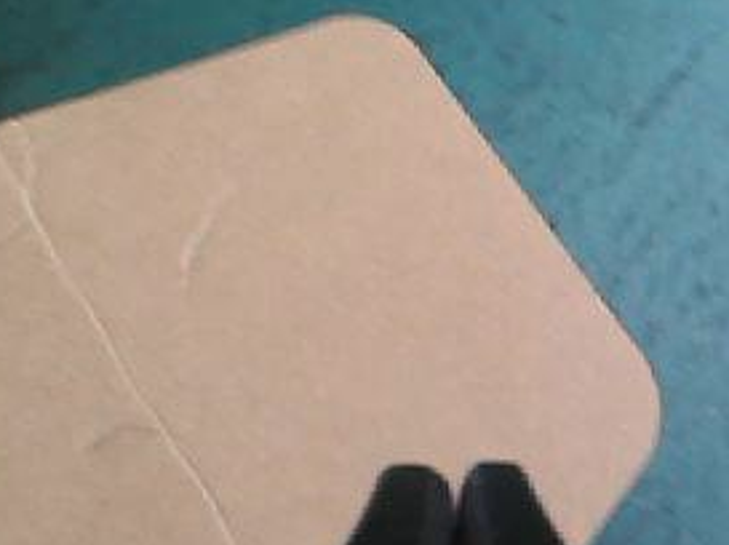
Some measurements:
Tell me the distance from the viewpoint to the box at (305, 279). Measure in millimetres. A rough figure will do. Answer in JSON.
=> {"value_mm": 312}
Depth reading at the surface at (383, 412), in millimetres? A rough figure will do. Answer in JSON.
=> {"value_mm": 304}
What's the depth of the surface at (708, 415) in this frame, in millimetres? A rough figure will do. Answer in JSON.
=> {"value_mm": 297}
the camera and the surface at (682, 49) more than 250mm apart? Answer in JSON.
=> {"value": true}
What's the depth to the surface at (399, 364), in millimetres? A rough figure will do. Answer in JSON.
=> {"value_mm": 306}
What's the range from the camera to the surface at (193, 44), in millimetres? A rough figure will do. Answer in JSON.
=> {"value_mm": 325}
